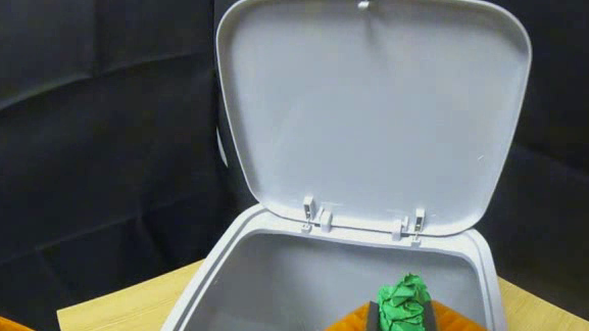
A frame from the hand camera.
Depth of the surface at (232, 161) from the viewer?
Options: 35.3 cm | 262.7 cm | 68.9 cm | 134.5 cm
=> 68.9 cm
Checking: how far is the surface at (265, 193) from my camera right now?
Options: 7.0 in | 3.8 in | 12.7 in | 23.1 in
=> 12.7 in
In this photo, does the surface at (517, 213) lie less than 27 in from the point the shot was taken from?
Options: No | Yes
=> Yes
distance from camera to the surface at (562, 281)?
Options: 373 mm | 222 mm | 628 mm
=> 373 mm
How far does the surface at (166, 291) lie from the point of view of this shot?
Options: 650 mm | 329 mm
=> 650 mm
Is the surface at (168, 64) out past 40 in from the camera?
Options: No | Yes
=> No
